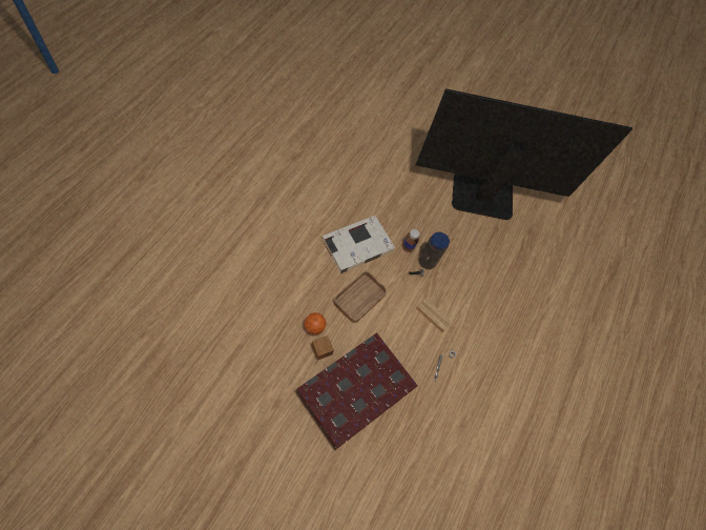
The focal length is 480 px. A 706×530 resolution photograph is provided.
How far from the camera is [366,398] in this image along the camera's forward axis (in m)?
1.306

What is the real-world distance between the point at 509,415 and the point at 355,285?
591 mm

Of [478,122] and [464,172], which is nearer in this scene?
[478,122]

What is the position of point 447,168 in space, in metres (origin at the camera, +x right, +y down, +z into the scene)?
(0.322, -0.328, 1.634)

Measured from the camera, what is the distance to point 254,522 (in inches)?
46.73

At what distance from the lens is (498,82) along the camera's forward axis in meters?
2.021

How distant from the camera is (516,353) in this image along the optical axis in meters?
1.485

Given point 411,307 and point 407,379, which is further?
point 411,307

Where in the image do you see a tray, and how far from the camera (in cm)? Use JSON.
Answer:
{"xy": [359, 297], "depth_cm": 149.6}

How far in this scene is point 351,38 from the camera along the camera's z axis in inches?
79.85

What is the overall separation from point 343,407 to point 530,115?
3.210ft

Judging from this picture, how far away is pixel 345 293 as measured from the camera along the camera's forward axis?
58.81 inches

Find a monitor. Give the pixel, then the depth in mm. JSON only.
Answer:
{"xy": [512, 150], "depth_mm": 1479}

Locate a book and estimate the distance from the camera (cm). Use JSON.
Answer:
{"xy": [357, 244], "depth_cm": 155.3}

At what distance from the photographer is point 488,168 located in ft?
5.261

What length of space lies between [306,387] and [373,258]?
479 mm

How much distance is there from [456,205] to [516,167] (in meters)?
0.233

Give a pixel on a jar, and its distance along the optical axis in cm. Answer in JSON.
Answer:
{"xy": [434, 250], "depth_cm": 146.3}

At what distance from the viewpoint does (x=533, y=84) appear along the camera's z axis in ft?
6.701

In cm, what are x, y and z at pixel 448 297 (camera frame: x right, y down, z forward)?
(30.7, 10.4, 154.1)

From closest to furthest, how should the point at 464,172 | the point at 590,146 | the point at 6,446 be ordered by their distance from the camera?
the point at 6,446 → the point at 590,146 → the point at 464,172
